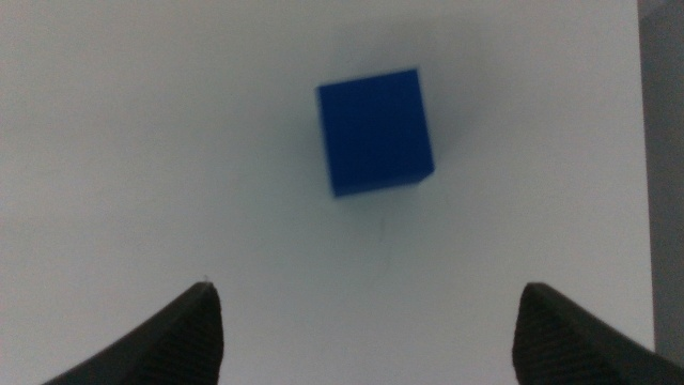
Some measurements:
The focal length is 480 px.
> In the eye-in-hand camera, how far vertically is the blue cube from the gripper's approach line? Tell me briefly.
Estimate: 13mm up.
> Which side of the fingers is the blue cube on, and how far over? Tell me briefly.
About 11mm right.
> Quick check: fingertips to the blue cube, along the approach axis, how far? Tell me briefly.
114mm ahead.
